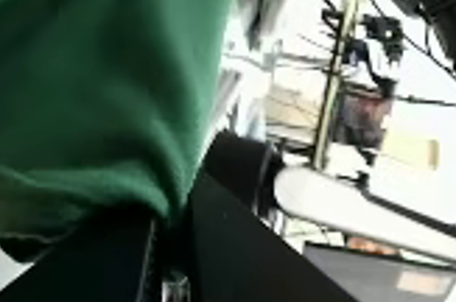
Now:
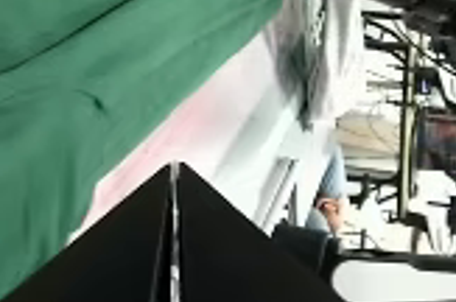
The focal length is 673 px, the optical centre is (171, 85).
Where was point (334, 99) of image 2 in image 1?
[288, 15]
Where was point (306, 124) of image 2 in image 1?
[254, 42]
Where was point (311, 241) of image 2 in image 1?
[254, 151]
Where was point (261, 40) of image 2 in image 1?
out of view
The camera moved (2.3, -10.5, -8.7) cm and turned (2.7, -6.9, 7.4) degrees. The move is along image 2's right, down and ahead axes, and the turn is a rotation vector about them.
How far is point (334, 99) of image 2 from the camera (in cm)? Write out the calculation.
In image 1: (288, 15)
Lens distortion: small
With the camera's turn undone = (288, 15) rotated by (-2.7, 6.9, -7.4) degrees = (364, 25)
Shift in y = 25 - 99 = -74 px
Pixels from centre = 25 - 85 = -60 px
Depth = (focal length * move down - pixels from centre * move ahead) / shift = (673 * (-10.5) - (-60) * (-8.7)) / (-74) = (-7066.5 - 522) / (-74) = -7588.5 / (-74) = 102.5 cm
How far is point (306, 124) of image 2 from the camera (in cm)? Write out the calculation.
In image 1: (254, 42)
Lens distortion: small
With the camera's turn undone = (254, 42) rotated by (-2.7, 6.9, -7.4) degrees = (333, 57)
Shift in y = 57 - 124 = -67 px
Pixels from centre = 57 - 85 = -28 px
Depth = (focal length * move down - pixels from centre * move ahead) / shift = (673 * (-10.5) - (-28) * (-8.7)) / (-67) = (-7066.5 - 243.6) / (-67) = -7310.1 / (-67) = 109.1 cm
